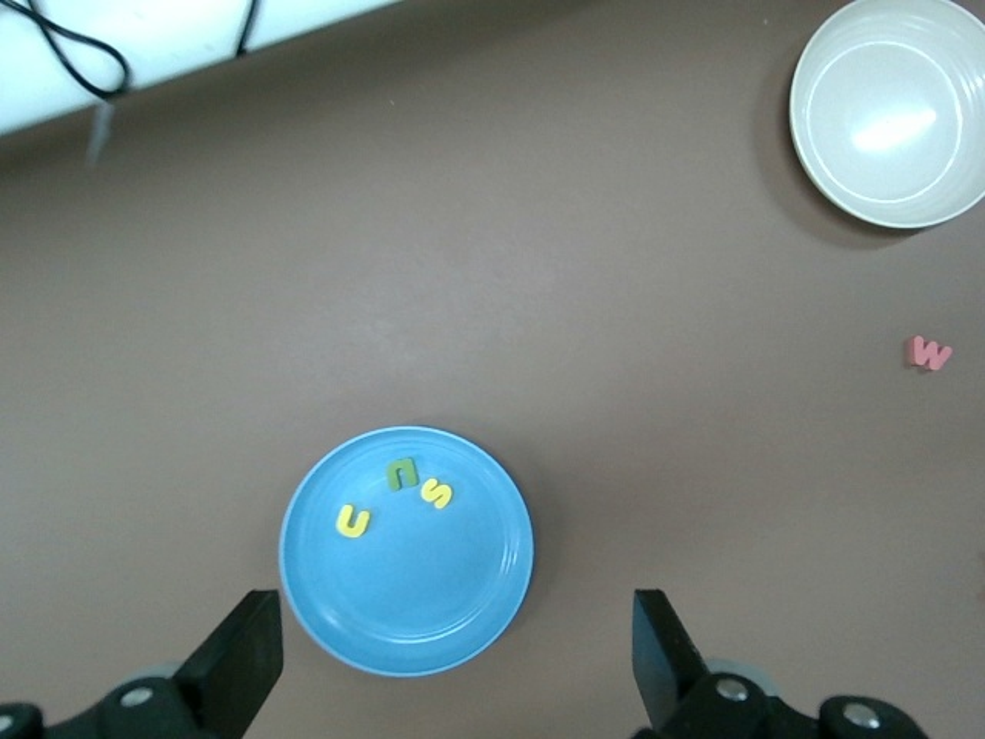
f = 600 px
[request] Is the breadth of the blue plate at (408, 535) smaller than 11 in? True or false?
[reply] true
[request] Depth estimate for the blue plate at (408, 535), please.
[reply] 48.5 cm.
